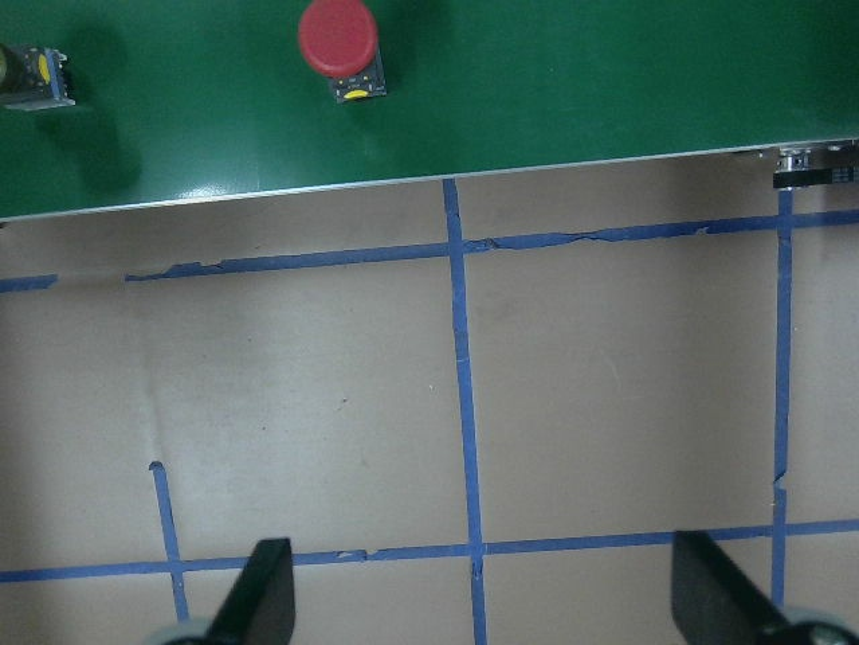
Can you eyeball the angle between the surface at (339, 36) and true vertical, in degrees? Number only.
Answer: 88
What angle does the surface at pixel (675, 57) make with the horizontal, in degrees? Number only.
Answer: 2
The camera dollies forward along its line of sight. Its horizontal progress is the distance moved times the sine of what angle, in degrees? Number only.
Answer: 10
